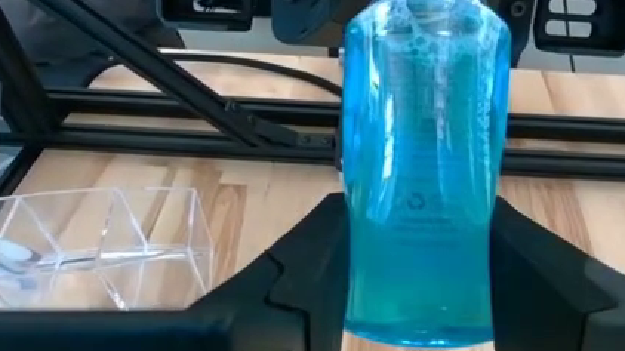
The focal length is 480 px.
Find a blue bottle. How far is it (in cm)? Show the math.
Pixel: (421, 160)
Edge pixels: (342, 115), (507, 115)
Size in the image = 507 − 342 = 165 px
Actual size ≈ 3.4 cm
Depth = focal length × actual size / size in the image = 480 × 3.4 / 165 = 9.9 cm
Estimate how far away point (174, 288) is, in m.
0.38
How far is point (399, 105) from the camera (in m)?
0.09
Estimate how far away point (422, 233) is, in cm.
9.3
